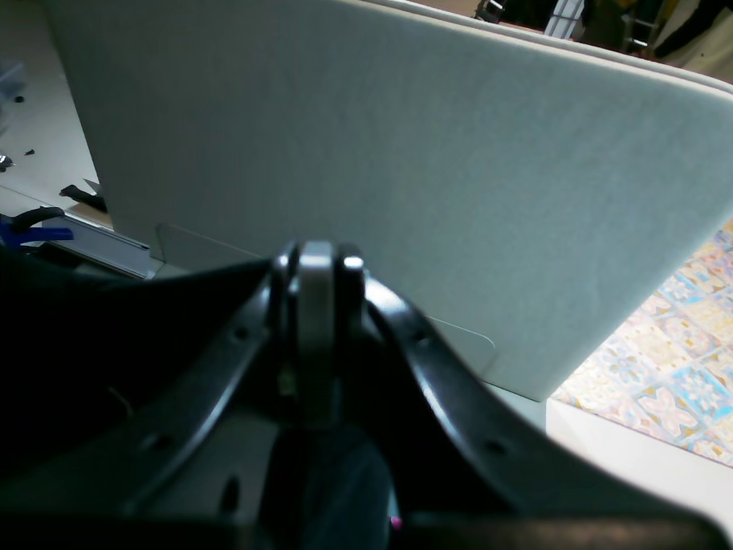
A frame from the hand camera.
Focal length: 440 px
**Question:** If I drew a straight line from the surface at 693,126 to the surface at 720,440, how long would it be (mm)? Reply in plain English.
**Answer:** The segment joining the surface at 693,126 and the surface at 720,440 has a length of 573 mm.

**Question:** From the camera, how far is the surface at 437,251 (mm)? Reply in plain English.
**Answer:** The camera is separated from the surface at 437,251 by 538 mm.

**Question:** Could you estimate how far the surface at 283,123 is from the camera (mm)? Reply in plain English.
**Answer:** The estimated depth of the surface at 283,123 from the camera is 480 mm.

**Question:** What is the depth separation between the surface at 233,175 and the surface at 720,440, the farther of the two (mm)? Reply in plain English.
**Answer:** In this image, the surface at 720,440 is behind the surface at 233,175 by roughly 159 mm.

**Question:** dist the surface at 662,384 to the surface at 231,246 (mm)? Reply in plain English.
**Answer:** The direct distance between the surface at 662,384 and the surface at 231,246 works out to 728 mm.

